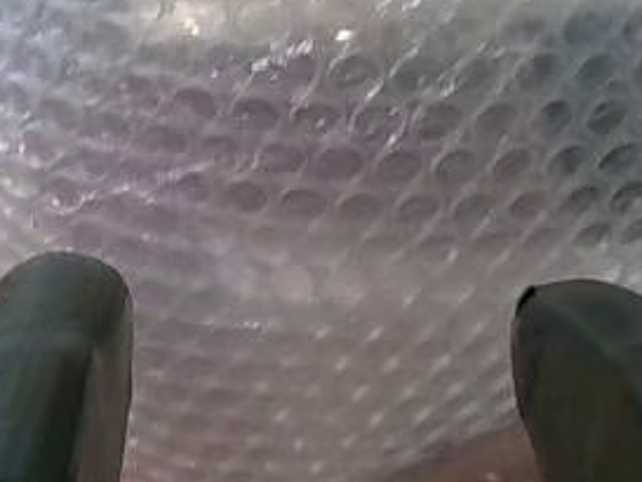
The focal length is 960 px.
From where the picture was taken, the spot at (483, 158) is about 0.148 m away.
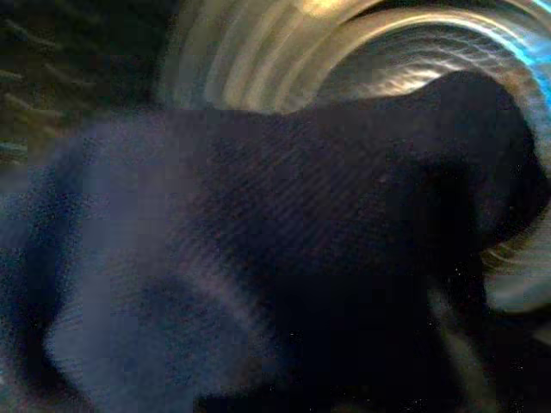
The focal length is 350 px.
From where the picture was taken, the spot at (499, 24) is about 0.366 m away.
